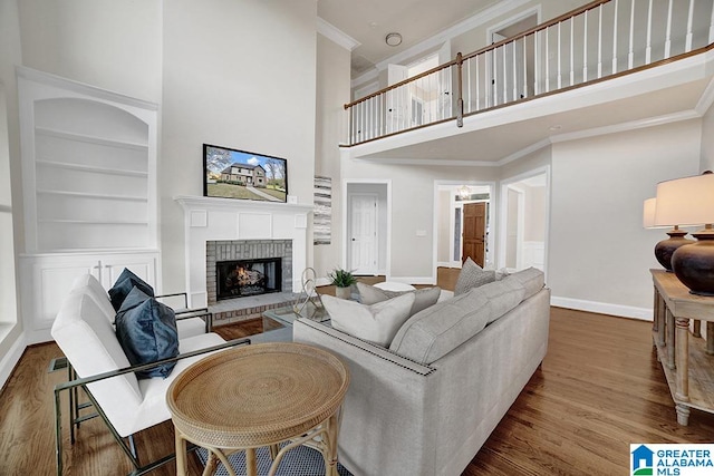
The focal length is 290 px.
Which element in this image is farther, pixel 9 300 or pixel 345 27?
pixel 345 27

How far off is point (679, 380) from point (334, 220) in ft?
16.2

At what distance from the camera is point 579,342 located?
299 centimetres

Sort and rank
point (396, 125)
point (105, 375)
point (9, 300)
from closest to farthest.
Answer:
point (105, 375), point (9, 300), point (396, 125)

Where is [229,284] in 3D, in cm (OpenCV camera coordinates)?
(-189, 69, 431)

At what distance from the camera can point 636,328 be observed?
3398 mm

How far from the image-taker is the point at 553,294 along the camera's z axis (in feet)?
14.6

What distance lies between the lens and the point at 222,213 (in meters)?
3.93

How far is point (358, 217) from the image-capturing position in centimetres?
732

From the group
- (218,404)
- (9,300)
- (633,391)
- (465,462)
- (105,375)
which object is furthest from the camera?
(9,300)

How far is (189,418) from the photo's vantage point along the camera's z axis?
0.84 m

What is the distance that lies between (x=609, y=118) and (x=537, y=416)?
373 centimetres

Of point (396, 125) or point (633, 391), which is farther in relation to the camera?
point (396, 125)

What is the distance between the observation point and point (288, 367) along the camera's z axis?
1.18 m

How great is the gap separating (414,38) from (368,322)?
21.9 ft

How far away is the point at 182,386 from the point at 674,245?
3.58m

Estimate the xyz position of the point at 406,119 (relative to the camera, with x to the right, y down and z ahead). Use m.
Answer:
(0.91, -2.18, 5.37)

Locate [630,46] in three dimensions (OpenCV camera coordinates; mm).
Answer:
(2924, -2049, 3115)

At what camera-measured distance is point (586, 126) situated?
3.87 m

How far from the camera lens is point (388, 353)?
1170mm

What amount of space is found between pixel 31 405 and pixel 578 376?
3.90 metres

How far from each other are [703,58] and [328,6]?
16.8 feet

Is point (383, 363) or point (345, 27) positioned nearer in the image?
point (383, 363)
